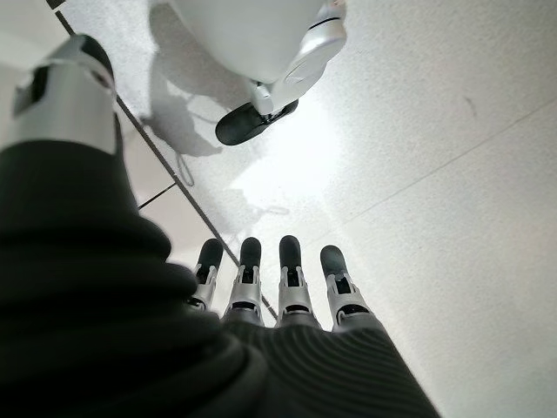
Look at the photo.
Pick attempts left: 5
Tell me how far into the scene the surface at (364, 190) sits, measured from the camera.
Around 635 mm.
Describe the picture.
A robot hand with black-tipped, silver-jointed fingers is seen in front of a pale, speckled surface with thin seams, a dark line and a bright glare.
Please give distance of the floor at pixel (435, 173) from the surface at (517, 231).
Somewhere around 269 mm.
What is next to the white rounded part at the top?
A jointed silver-and-white piece with a black tip is next to the white rounded part.
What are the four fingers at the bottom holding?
The four fingers are extended and aren't holding anything.
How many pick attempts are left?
5 pick attempts
